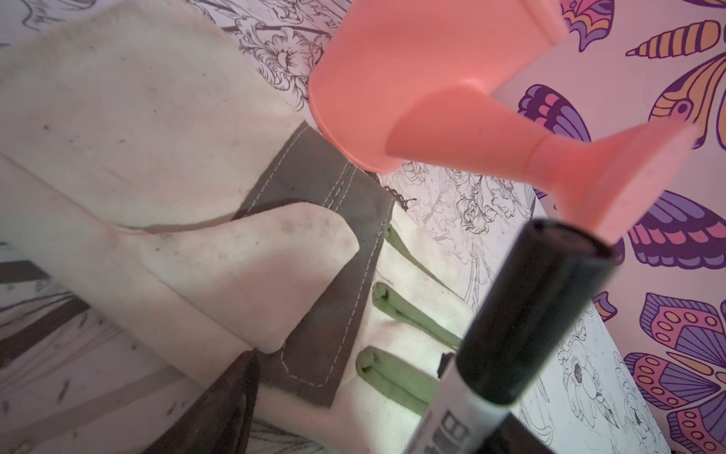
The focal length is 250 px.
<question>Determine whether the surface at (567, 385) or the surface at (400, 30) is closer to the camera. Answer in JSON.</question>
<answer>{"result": "surface at (400, 30)"}</answer>
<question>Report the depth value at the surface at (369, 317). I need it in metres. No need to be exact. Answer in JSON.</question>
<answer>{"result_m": 0.13}</answer>
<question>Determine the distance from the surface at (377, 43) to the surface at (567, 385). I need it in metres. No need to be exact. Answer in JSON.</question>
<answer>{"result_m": 0.33}</answer>
